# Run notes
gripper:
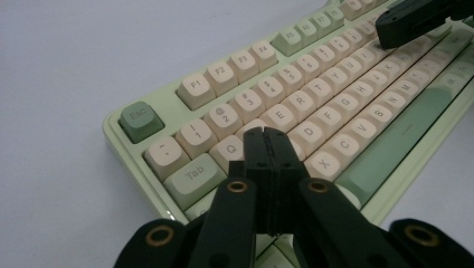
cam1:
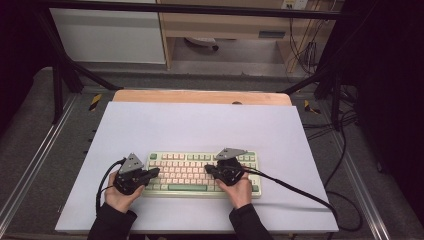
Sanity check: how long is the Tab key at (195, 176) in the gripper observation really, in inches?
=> 1.0 inches
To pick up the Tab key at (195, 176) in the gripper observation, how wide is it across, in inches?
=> 0.7 inches
